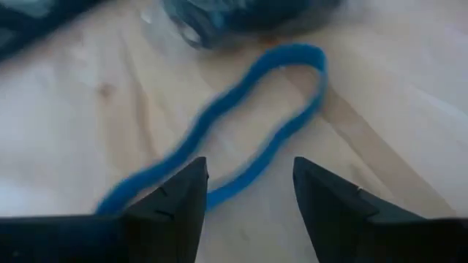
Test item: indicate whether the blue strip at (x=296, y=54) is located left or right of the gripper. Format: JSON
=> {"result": "right"}
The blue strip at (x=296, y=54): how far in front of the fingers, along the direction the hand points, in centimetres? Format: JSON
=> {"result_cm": 6.4}
